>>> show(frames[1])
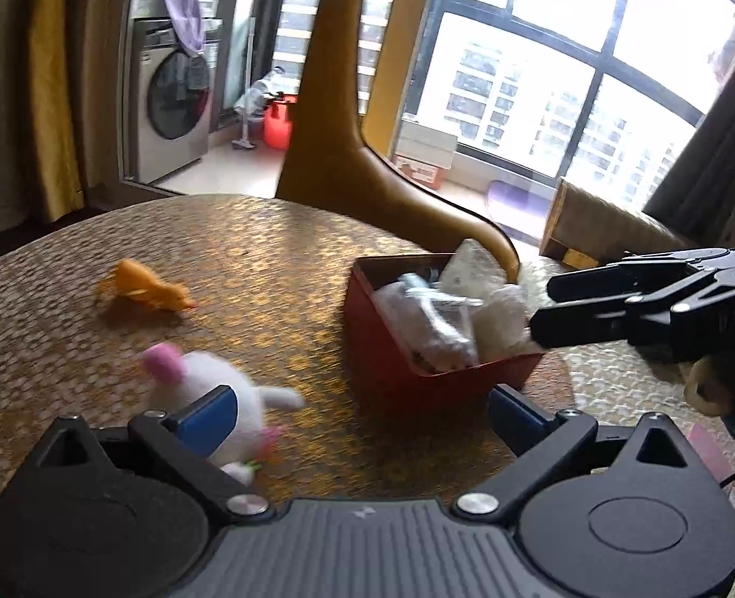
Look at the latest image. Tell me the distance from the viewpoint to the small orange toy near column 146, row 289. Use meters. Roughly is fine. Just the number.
0.39
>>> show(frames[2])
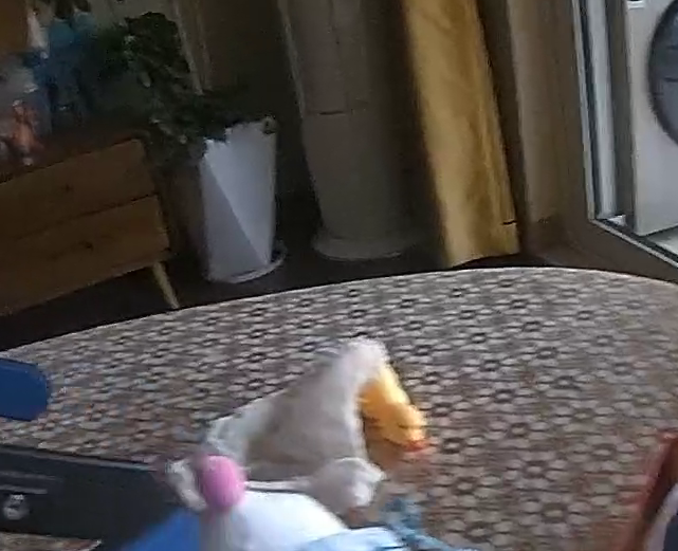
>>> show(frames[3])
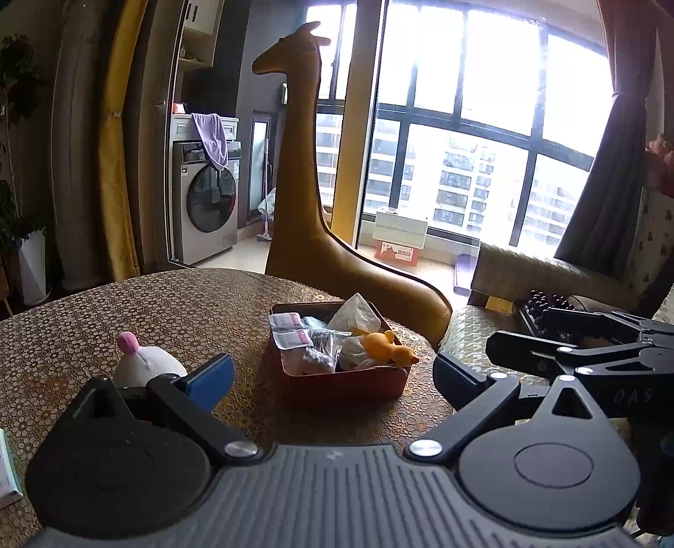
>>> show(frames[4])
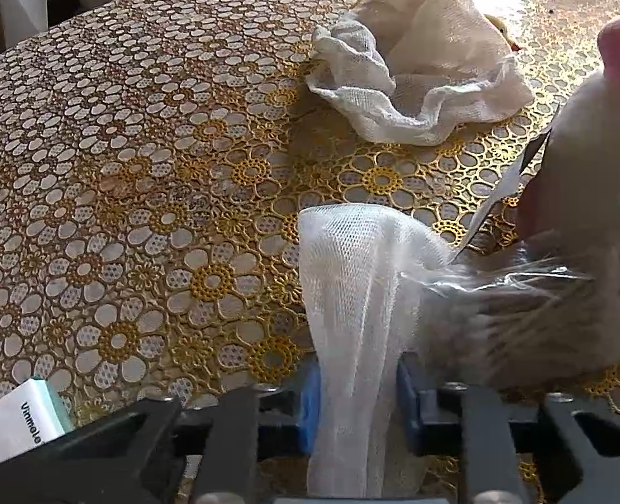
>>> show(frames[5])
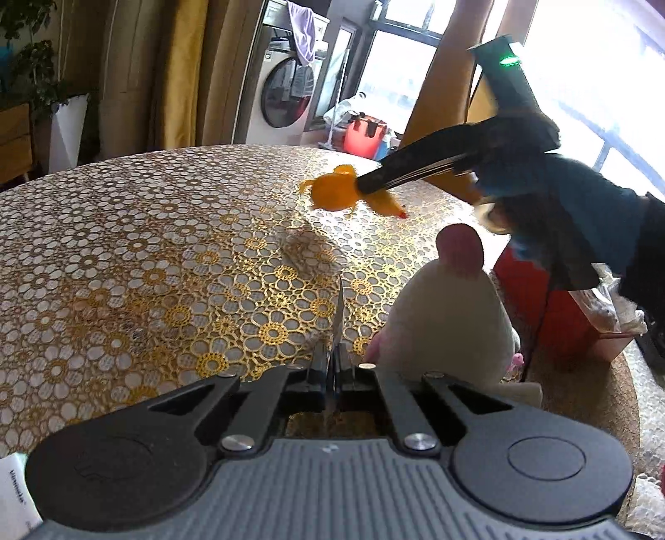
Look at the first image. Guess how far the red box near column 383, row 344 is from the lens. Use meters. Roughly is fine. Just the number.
0.37
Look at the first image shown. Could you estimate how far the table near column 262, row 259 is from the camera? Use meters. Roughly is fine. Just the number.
0.52
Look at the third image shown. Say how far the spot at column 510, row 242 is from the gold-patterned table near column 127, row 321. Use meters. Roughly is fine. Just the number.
2.67
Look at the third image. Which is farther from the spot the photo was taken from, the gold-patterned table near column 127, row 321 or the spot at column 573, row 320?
gold-patterned table near column 127, row 321
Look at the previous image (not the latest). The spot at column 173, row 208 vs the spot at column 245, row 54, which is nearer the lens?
spot at column 173, row 208
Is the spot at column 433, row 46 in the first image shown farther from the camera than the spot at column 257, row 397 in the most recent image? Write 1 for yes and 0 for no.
1
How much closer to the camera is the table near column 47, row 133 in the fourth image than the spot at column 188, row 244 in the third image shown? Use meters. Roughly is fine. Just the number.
1.58
